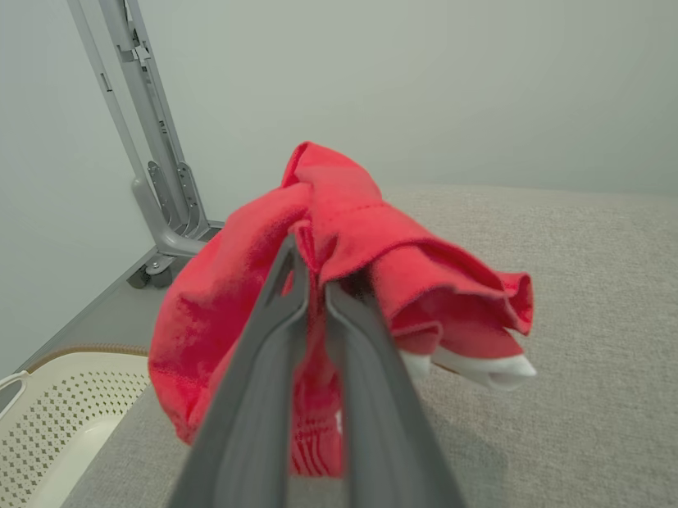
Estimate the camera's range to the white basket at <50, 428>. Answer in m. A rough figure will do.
roughly 0.59 m

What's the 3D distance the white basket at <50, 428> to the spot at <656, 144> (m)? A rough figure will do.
roughly 1.01 m

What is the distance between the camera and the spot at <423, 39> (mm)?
roughly 616 mm

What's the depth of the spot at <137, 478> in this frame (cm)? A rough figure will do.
roughly 22 cm

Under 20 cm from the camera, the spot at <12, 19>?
no

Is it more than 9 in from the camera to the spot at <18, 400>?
yes

